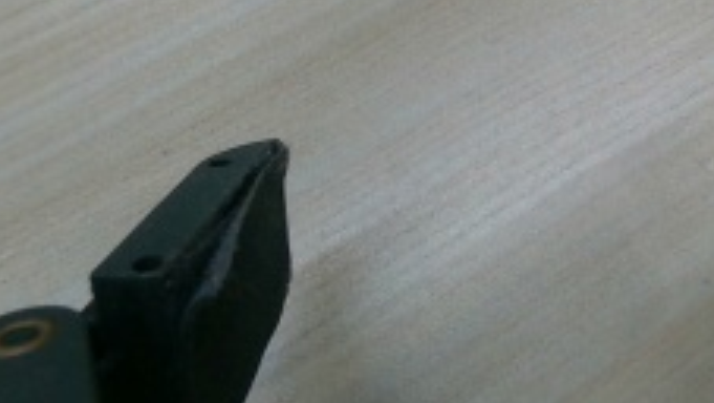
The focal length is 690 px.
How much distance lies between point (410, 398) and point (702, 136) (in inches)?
2.83

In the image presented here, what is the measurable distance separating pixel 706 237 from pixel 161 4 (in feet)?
0.39

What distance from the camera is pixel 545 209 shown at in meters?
0.12

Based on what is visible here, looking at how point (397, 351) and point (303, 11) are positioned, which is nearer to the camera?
point (397, 351)

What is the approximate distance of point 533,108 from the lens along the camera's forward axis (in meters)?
0.13

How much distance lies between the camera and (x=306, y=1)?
0.14 m

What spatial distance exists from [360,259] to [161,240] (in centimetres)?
5.5

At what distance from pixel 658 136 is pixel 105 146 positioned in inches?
4.14

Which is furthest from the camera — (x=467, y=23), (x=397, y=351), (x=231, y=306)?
(x=467, y=23)

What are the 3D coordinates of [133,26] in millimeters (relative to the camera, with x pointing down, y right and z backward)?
(-36, -45, -146)

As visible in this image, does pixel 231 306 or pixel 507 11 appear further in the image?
pixel 507 11

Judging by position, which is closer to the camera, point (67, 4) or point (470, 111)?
point (470, 111)

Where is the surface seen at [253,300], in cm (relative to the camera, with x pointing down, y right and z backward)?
(1.1, -1.2, -8.4)

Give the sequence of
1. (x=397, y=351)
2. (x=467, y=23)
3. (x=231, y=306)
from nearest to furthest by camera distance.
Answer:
(x=231, y=306) < (x=397, y=351) < (x=467, y=23)

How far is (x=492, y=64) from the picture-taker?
133 mm

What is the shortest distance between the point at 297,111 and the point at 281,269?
48 millimetres

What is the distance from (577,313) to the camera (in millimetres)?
114

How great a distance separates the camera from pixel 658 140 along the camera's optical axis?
12.3cm

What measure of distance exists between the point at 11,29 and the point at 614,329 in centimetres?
13.3

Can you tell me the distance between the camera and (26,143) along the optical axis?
139mm

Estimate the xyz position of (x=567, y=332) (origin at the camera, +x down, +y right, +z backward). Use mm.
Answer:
(22, 36, -114)

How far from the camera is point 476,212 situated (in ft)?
0.40

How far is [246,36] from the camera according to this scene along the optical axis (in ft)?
0.47
